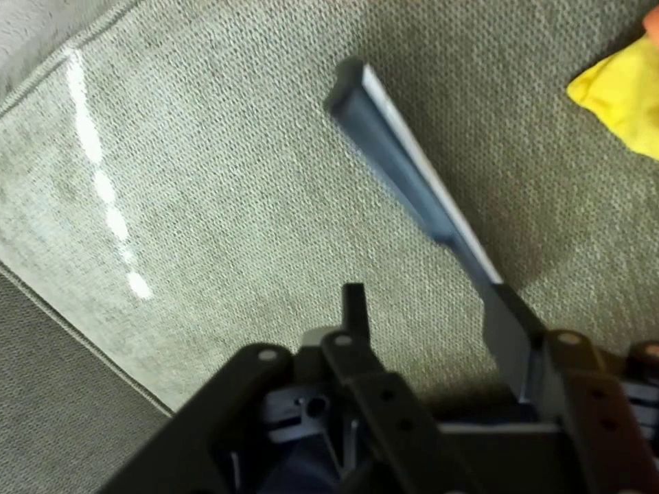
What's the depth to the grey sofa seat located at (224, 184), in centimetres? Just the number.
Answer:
32.6
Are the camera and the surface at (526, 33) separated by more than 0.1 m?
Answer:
Yes.
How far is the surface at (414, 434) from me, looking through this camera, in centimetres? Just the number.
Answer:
8.6
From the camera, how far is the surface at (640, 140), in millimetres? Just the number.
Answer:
243
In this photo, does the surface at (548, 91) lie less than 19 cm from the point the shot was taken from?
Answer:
No.
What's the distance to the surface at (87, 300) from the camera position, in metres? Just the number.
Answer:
0.414
